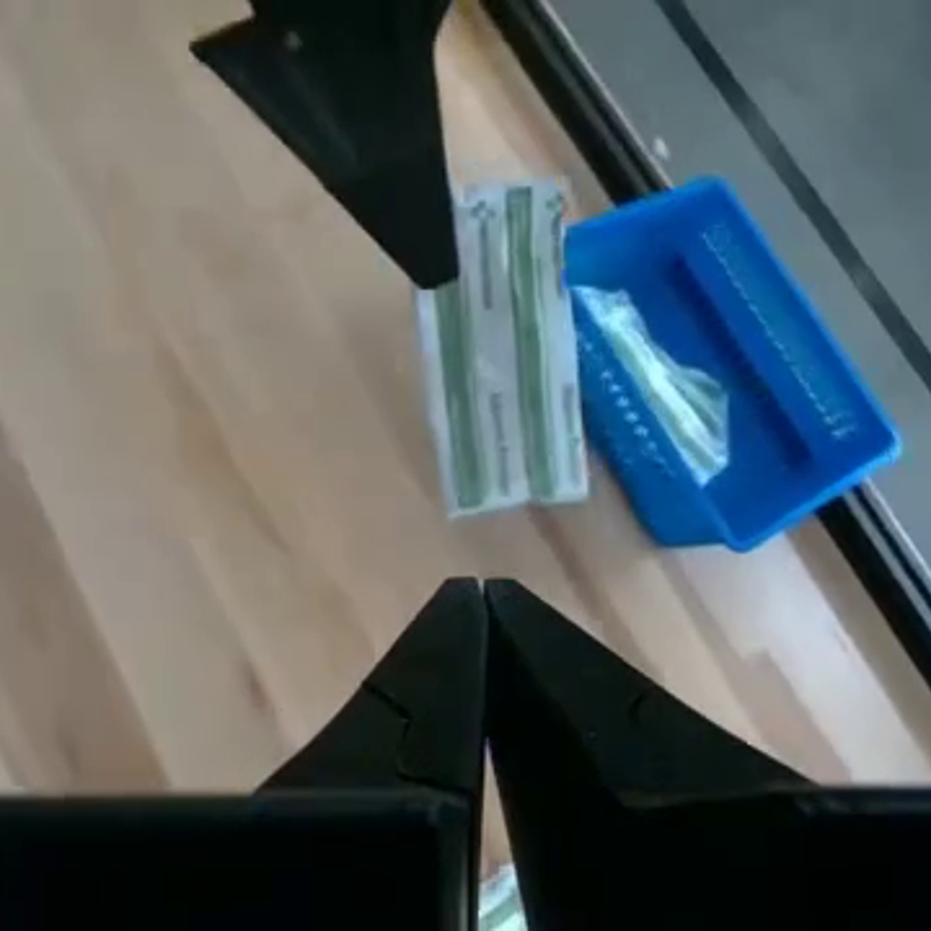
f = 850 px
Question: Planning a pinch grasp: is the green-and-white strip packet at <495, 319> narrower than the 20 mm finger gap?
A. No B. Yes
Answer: A. No

